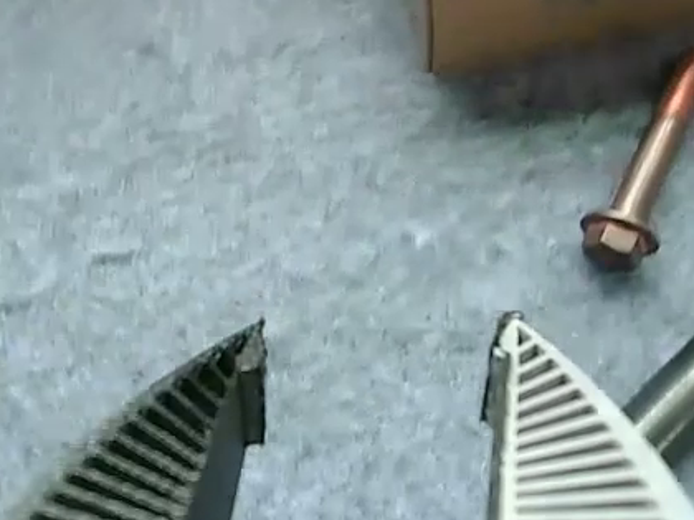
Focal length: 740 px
Operator: When you look at this picture and think about how far things are from the camera, which would you say is nearer, the point at column 58, row 487 or the point at column 683, row 78? Answer in a sentence.
Robot: The point at column 58, row 487 is nearer the lens.
Operator: The point at column 159, row 420 is how far from the camera? Use cm. Round it. Tell me briefly.
Robot: 10 cm from the camera.
Operator: Is the separation between the point at column 529, row 415 and the camera under 8 cm? Return a boolean.
Robot: False
Operator: Quick check: how far is the point at column 238, row 65 from the point at column 159, row 420? Use cm. Round it. Tell me briefly.
Robot: approx 17 cm
Operator: How distant is the point at column 683, row 78 from the point at column 516, row 431? Use cm. Round it. Tell me briefly.
Robot: Straight line: 16 cm.
